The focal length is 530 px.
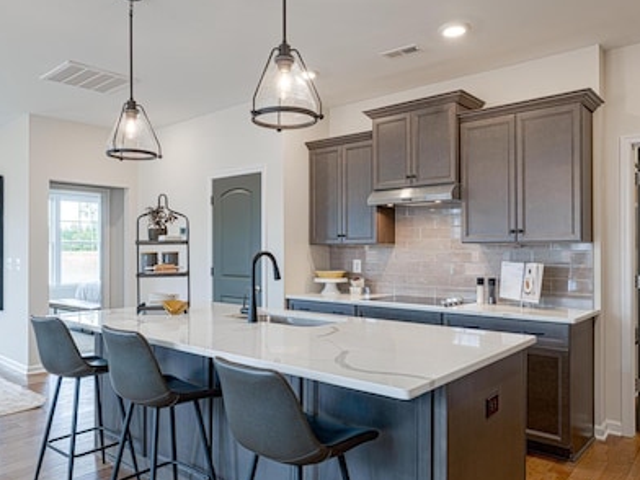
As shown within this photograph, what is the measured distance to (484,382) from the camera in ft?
6.60

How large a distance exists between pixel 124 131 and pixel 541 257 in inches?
121

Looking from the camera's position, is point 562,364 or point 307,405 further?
point 562,364

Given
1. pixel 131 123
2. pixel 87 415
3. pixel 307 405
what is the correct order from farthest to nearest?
pixel 87 415
pixel 131 123
pixel 307 405

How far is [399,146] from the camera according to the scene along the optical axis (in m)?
4.32

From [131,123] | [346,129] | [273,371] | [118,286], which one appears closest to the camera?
[273,371]

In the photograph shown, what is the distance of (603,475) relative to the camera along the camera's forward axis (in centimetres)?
306

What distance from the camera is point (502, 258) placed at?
422cm

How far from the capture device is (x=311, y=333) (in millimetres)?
2505

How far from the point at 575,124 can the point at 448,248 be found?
145cm

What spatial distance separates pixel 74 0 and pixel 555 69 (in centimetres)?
327

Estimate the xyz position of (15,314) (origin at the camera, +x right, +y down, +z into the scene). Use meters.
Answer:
(-3.35, 0.82, 5.78)

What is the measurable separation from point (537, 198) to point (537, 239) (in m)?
0.28

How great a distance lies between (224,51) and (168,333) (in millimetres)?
2275

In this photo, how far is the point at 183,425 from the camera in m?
2.82

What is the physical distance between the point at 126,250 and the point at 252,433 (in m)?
5.32

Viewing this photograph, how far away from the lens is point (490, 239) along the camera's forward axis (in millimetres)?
3895

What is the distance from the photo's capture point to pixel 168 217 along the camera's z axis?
3882 mm

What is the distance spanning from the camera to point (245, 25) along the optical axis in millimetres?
3434

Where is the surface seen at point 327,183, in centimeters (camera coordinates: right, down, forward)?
(7, -54, 507)

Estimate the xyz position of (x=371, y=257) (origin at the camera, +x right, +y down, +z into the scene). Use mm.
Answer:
(500, 168, 5095)

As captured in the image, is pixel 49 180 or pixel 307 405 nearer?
pixel 307 405

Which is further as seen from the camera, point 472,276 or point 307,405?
point 472,276
